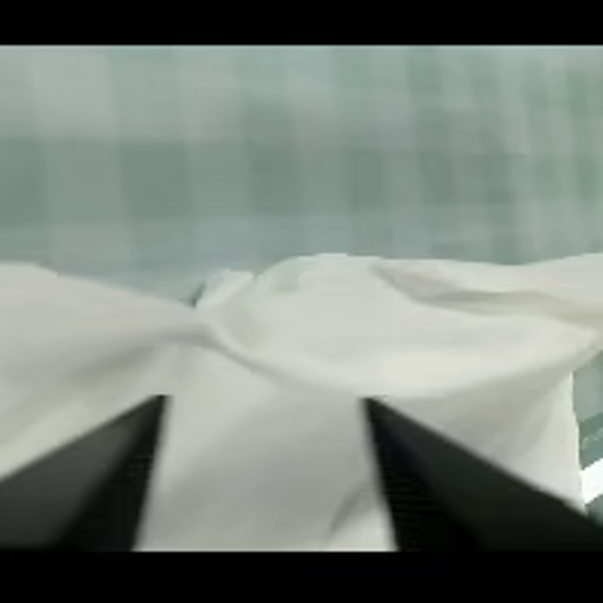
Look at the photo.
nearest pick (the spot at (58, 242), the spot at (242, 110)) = spot at (58, 242)
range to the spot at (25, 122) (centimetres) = 30.4
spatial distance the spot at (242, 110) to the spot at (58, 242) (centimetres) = 12.9
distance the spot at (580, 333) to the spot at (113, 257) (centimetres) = 45.1
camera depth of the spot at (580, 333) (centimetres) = 63.5
